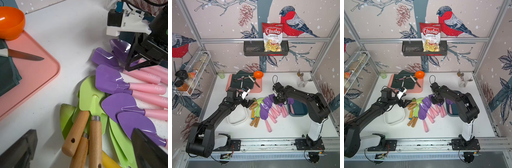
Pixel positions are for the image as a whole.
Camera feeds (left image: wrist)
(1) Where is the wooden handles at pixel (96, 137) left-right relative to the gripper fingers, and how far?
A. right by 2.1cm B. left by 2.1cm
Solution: A.
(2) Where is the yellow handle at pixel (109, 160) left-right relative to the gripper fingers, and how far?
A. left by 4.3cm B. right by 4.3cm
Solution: B.
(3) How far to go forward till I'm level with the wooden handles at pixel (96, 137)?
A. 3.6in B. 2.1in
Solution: B.
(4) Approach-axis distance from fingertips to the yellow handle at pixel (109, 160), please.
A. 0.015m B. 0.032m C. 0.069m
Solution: B.
